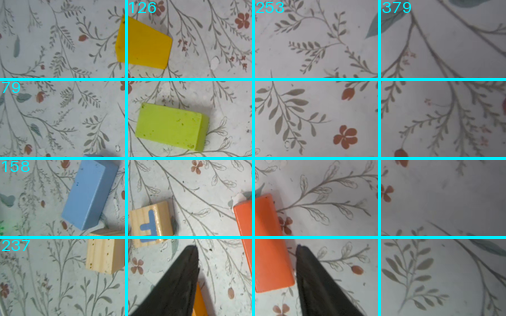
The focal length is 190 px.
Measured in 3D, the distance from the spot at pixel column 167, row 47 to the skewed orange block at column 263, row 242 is 18 centimeters.
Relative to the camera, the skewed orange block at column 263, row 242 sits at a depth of 14 centimeters.
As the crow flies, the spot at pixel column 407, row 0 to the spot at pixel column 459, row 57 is 5 centimeters.
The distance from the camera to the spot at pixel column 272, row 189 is 15 centimeters.
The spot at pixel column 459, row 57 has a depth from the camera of 13 centimeters.
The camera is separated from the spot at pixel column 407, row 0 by 14 centimeters.
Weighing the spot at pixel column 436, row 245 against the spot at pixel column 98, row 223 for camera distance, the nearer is the spot at pixel column 436, row 245.
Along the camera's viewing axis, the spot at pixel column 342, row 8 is 15 centimeters out.
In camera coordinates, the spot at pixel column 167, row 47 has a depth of 17 centimeters.
